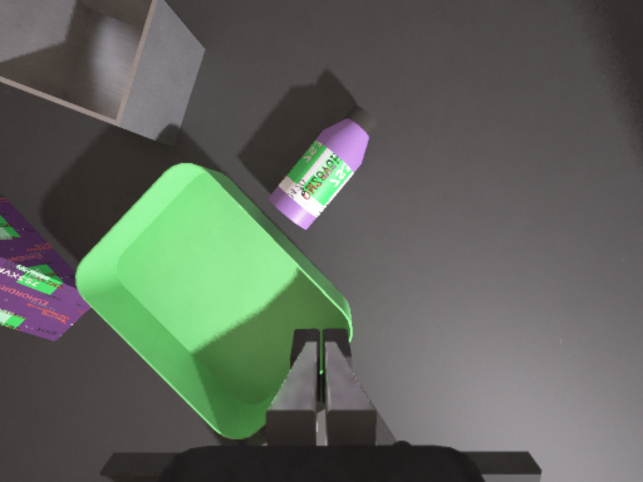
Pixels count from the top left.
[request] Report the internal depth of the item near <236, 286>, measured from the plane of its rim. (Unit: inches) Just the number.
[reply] 2.1
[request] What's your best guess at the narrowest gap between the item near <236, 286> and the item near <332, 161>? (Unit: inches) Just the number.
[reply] 0.7
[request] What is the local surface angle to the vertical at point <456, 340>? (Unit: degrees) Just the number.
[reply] 90
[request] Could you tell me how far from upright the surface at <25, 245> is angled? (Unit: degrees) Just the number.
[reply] 0
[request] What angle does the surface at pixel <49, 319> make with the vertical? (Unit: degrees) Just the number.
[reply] 51
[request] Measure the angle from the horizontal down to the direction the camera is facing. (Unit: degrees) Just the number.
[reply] 84
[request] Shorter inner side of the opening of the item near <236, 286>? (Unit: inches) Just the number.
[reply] 6.1
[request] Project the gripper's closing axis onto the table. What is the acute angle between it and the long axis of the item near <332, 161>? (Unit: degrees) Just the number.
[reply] 50
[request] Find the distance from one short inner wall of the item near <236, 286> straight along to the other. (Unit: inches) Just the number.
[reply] 8.4
